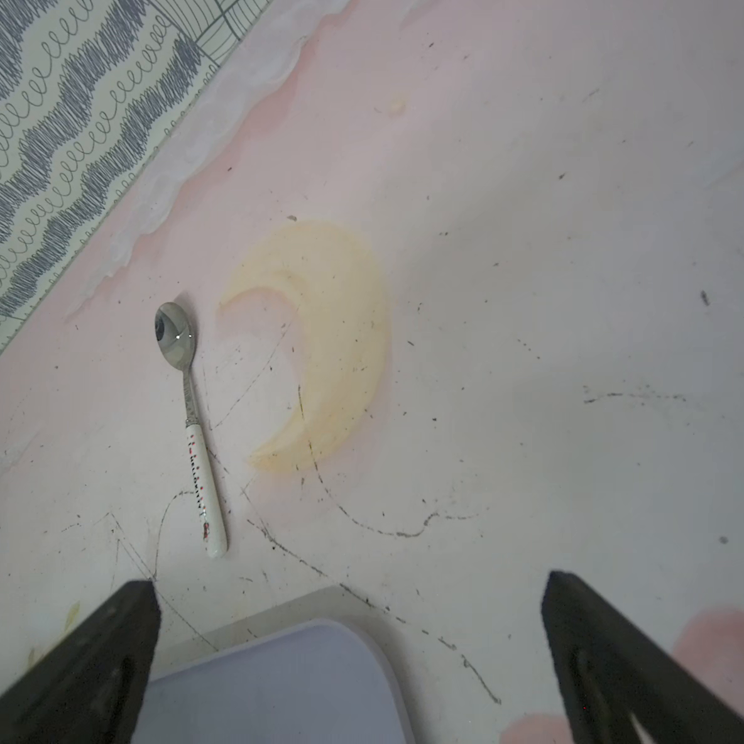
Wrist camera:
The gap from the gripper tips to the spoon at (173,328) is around 26 cm.
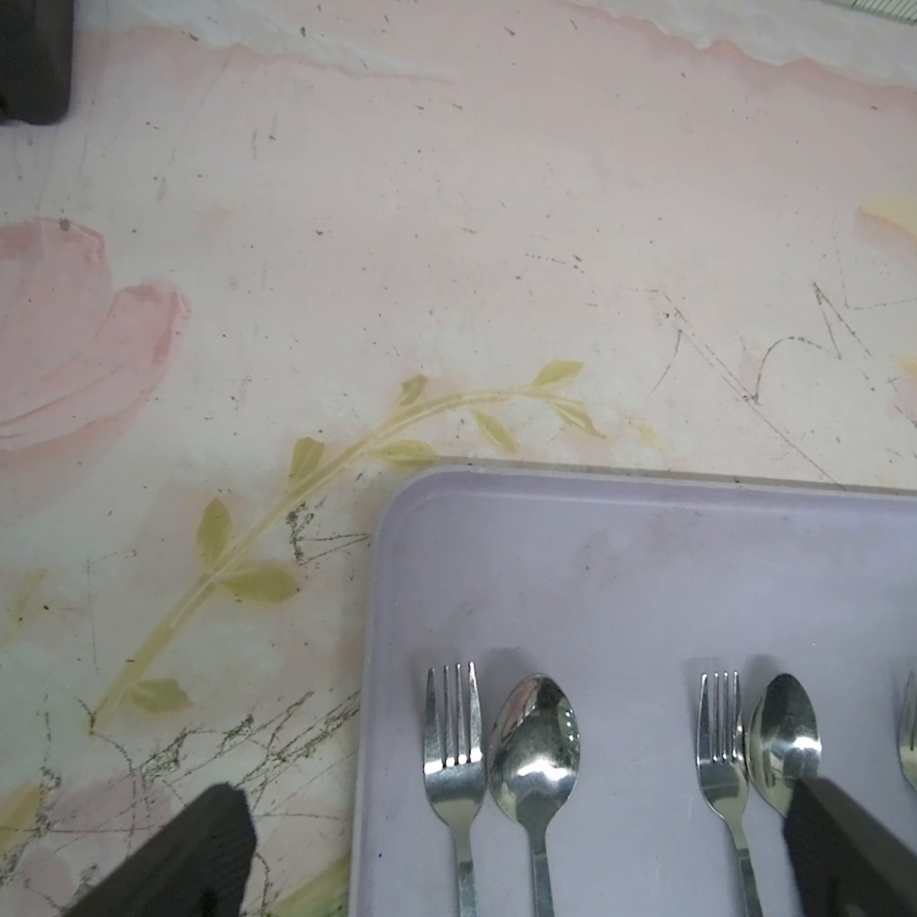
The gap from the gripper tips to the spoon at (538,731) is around 12 cm.
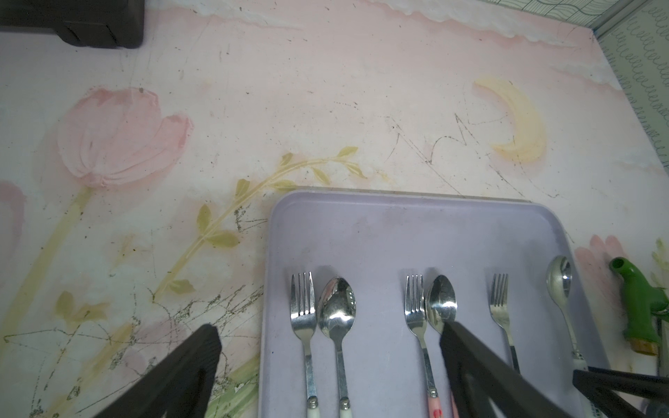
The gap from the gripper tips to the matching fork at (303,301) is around 13 cm.
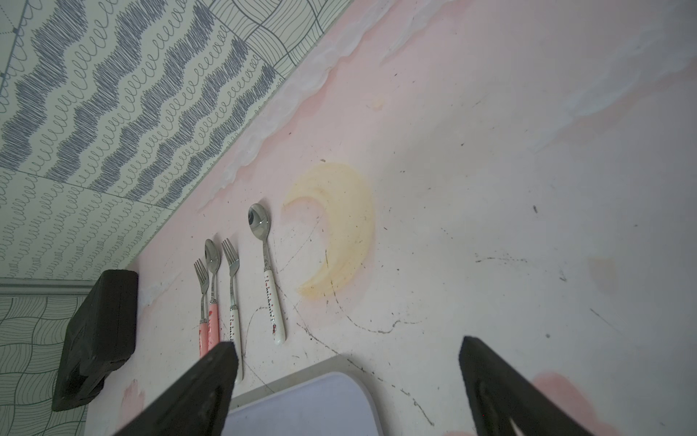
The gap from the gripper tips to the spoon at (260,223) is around 27 cm.
